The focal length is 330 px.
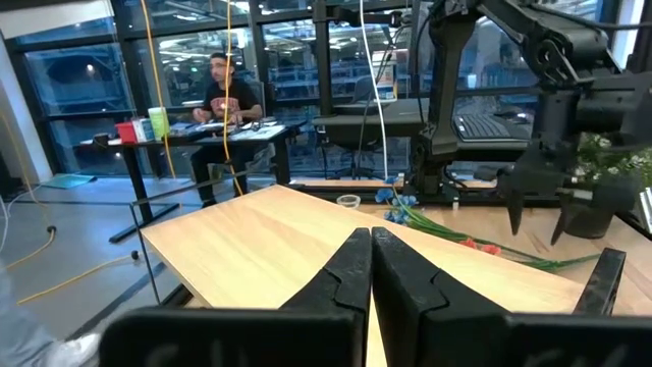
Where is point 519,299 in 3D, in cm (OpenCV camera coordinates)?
(13.2, 7.8, 22.8)

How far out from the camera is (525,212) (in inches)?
27.08

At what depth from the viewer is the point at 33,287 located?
197.8cm

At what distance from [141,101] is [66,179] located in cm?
130.9

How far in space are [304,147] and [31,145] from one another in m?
3.085

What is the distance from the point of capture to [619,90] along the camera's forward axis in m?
0.360

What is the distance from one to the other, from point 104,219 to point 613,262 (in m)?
3.474

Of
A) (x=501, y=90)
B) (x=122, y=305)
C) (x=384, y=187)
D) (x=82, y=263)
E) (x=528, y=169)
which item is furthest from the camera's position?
(x=501, y=90)

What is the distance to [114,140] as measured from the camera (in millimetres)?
2232

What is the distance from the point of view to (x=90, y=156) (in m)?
3.806

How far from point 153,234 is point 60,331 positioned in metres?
1.793

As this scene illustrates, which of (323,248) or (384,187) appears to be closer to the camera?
(323,248)

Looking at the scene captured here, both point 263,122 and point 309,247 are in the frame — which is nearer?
point 309,247

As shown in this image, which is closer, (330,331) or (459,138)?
(330,331)

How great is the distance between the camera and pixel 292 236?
345 millimetres

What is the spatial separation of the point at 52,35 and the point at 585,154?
15.489 feet

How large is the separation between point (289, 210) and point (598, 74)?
40.8cm

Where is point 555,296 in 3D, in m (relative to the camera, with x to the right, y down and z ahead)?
(0.158, 0.076, 0.228)

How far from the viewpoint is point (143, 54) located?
3448 millimetres

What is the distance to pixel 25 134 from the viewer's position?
138.68 inches

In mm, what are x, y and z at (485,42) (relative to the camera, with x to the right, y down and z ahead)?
(1463, -1349, 3060)

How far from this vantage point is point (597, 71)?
15.80 inches

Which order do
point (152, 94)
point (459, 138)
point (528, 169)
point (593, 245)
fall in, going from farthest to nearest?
point (152, 94), point (459, 138), point (593, 245), point (528, 169)
